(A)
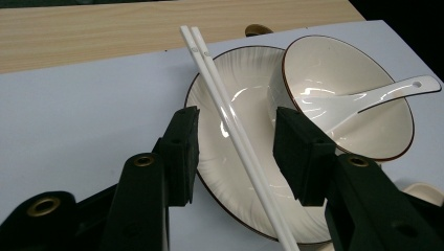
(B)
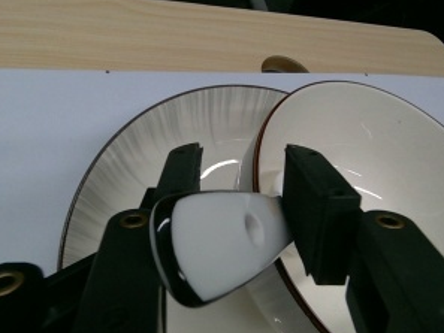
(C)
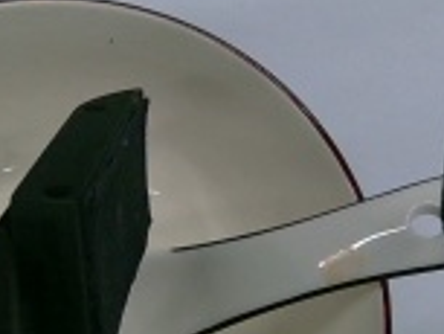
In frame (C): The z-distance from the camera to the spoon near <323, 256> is 5 in.
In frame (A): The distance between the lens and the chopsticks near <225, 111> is 7 in.
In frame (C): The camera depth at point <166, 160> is 6 in.
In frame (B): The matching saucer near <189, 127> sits 7 in from the camera.
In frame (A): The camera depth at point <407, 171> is 10 in.
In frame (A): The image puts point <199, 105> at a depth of 8 in.
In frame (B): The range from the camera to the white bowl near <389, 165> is 6 in.
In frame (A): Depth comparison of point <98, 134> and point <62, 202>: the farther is point <98, 134>.
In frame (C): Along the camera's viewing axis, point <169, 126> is 6 in out.
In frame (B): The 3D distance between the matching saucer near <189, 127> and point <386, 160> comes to 4 in.
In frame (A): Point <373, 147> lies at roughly 7 in from the camera.
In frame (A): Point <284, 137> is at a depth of 4 in.
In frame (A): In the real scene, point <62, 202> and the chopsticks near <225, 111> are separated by 5 in, point to point.
